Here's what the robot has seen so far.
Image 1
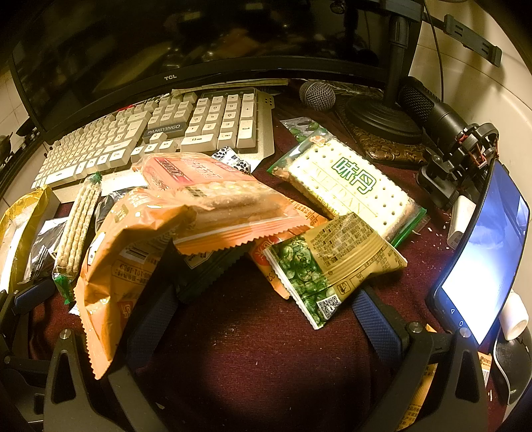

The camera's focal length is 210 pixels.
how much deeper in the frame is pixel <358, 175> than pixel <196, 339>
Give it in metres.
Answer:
0.025 m
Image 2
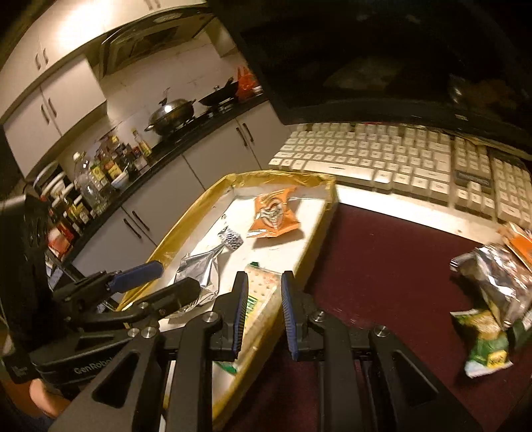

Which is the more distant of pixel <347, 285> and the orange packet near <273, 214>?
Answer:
the orange packet near <273, 214>
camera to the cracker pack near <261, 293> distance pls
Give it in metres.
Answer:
0.174 m
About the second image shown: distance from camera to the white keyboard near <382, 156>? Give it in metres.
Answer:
0.231 m
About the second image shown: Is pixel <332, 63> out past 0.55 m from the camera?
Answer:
no
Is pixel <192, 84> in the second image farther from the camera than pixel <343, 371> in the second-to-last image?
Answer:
yes
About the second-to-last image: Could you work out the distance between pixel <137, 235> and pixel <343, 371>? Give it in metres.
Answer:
0.117 m
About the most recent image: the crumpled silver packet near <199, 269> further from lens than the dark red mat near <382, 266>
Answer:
yes
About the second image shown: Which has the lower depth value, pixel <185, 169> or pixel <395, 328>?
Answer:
pixel <395, 328>
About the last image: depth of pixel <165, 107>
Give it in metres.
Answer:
0.960 m
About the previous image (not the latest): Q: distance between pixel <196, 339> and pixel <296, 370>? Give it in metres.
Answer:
0.057 m
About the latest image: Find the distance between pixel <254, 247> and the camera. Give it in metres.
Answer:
0.252 m
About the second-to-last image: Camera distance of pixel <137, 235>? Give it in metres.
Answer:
0.065 m
